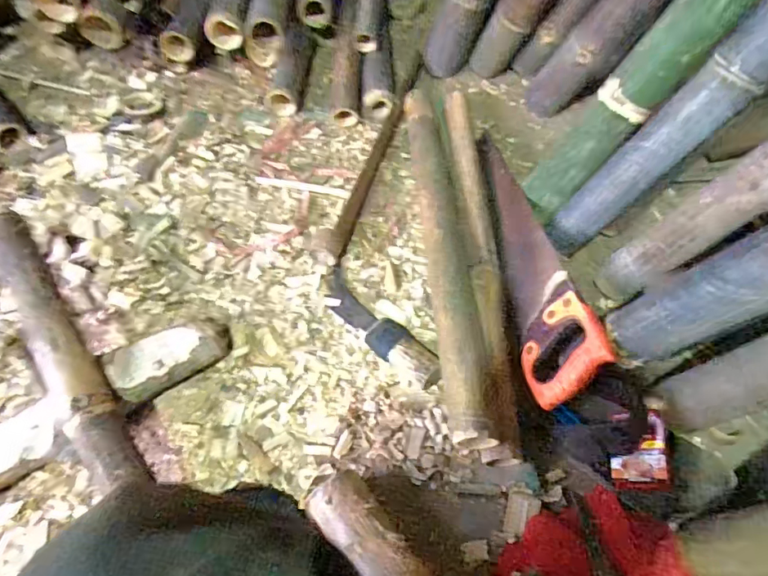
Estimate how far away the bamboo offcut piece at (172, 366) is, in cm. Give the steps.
Endpoints: (110, 384), (230, 334)
Physical span ≈ 16.8 cm
Span in pixels = √((230 − 110)² + (384 − 334)²) = 130 px
Focal length ≈ 500 px
Distance = focal length × physical span / span in pixels = 500 × 16.8 / 130 = 64.6 cm
